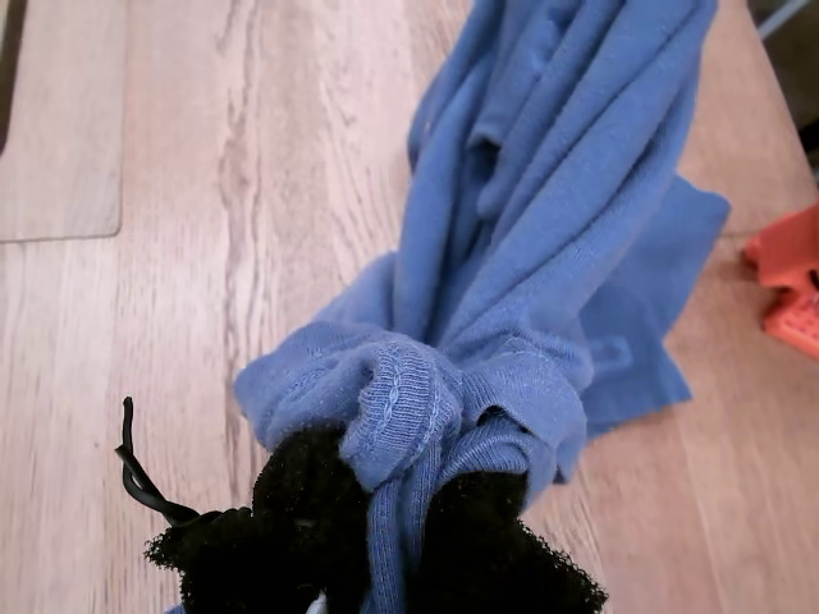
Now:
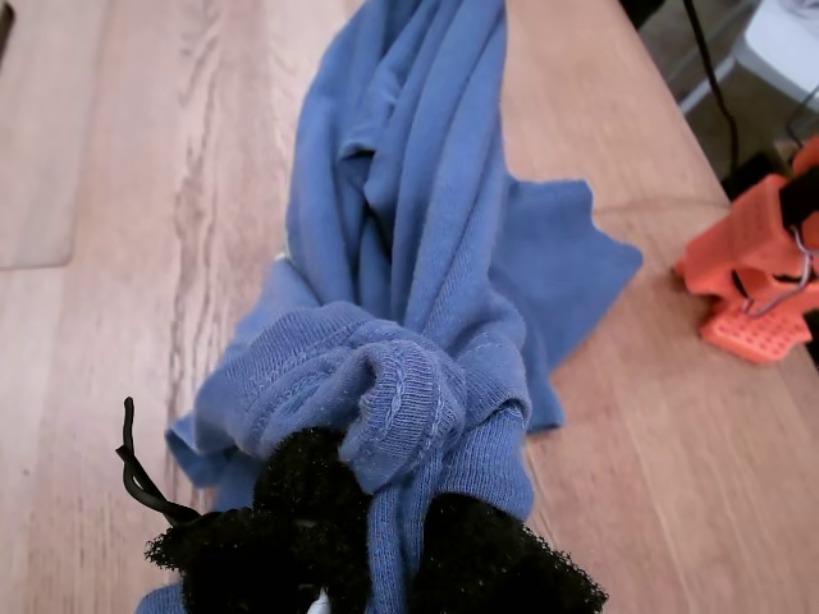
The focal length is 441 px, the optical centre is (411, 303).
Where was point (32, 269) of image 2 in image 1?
[83, 240]
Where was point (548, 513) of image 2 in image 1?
[589, 506]
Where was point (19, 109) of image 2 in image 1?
[53, 58]
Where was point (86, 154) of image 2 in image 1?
[126, 111]
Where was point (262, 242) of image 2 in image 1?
[310, 215]
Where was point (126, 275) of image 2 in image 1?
[175, 248]
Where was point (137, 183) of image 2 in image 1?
[180, 146]
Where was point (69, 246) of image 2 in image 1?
[117, 215]
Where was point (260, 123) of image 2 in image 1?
[305, 74]
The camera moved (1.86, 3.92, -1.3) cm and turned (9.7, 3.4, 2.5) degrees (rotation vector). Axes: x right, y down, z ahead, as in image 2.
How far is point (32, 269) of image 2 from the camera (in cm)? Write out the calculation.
Same point in image 1: (83, 240)
Lens distortion: small
Without the rotation = (83, 240) rotated by (-9.7, -3.4, -2.5) degrees = (42, 329)
Parallax in y = 329 - 269 = 60 px
Pixels from centre = 329 - 303 = 26 px
Depth = (focal length × move down - pixels from centre × move ahead) / parallax = (441 × 3.92 - 26 × (-1.3)) / 60 = (1728.72 - (-33.8)) / 60 = 1762.52 / 60 = 29.4 cm
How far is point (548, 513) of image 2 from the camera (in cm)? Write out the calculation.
Same point in image 1: (589, 506)
Lens distortion: small
Without the rotation = (589, 506) rotated by (-9.7, -3.4, -2.5) degrees = (586, 590)
Parallax in y = 590 - 513 = 77 px
Pixels from centre = 590 - 303 = 287 px
Depth = (focal length × move down - pixels from centre × move ahead) / parallax = (441 × 3.92 - 287 × (-1.3)) / 77 = (1728.72 - (-373.1)) / 77 = 2101.82 / 77 = 27.3 cm
